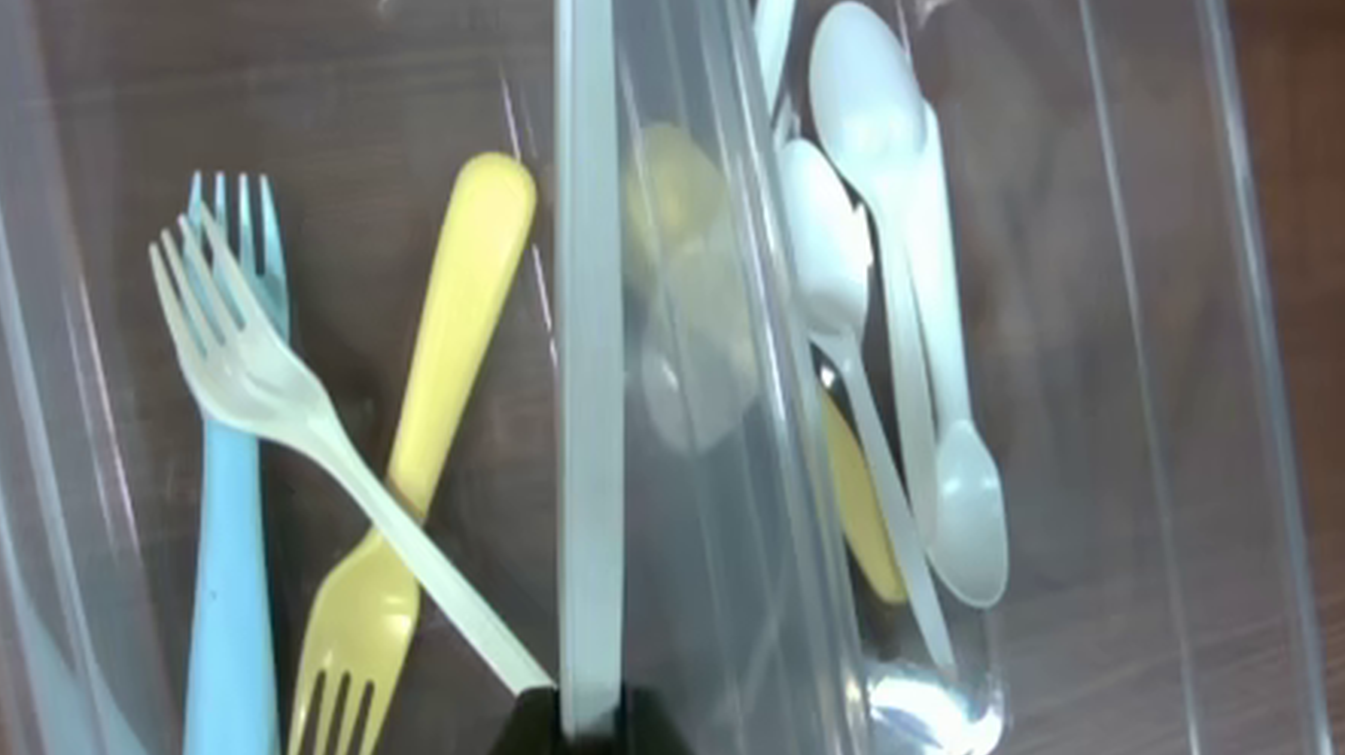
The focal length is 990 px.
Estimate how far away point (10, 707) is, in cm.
22.5
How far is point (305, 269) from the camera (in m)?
0.251
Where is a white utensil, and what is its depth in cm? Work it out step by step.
Pixel: (871, 108)
Edges: (845, 3), (998, 602)
Size in pixels = √((998 − 845)² + (602 − 3)²) = 618 px
Actual size ≈ 19.3 cm
Depth = focal length × actual size / size in pixels = 990 × 19.3 / 618 = 30.9 cm
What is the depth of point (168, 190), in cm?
24.0
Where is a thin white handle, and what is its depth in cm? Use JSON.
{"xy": [905, 534], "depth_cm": 30.0}
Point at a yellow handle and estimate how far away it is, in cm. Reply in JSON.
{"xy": [491, 205], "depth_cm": 25.7}
